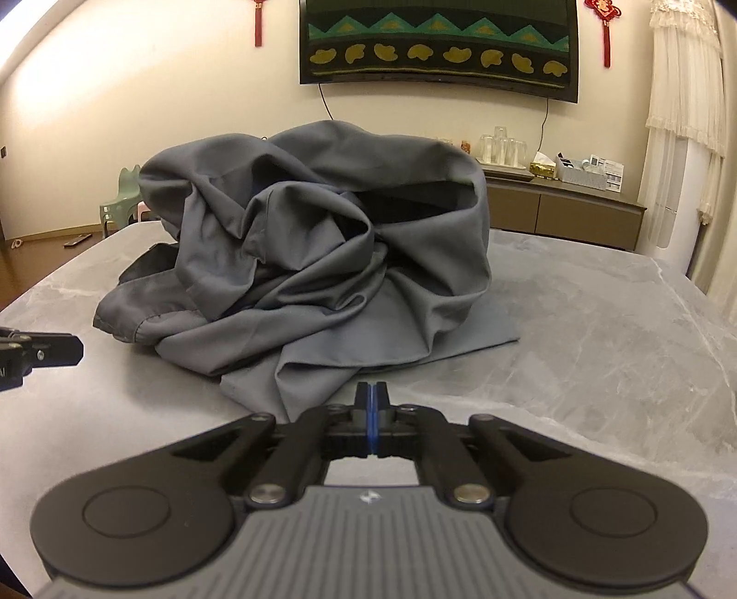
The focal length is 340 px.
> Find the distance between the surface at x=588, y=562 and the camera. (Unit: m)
Estimated at 0.03 m.
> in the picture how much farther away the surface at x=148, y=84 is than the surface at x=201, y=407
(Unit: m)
It's 1.35 m deeper.
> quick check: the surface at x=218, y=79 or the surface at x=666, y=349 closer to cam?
Closer: the surface at x=666, y=349
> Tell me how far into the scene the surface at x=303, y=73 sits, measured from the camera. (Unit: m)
1.44 m or so.
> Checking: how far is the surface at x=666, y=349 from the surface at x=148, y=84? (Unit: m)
approx 2.72 m
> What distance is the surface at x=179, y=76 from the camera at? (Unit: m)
Approximately 1.54 m.
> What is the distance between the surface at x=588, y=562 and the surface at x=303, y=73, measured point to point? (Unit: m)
Just about 1.94 m.
